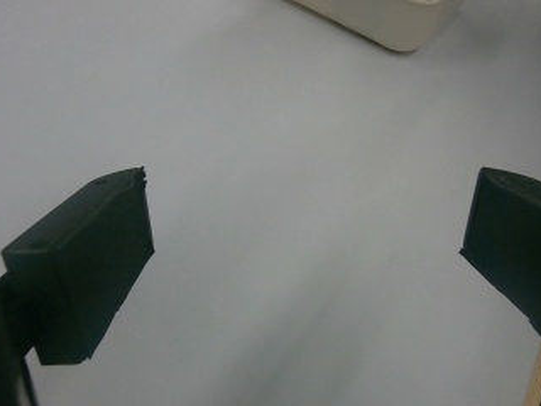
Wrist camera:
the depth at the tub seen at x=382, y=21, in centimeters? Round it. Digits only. 29
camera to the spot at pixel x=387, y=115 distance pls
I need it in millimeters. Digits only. 270
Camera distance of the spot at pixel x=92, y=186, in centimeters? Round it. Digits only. 8
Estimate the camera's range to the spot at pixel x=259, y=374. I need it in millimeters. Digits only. 165
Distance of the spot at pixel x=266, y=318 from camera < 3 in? No.
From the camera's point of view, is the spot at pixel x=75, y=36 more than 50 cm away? No.
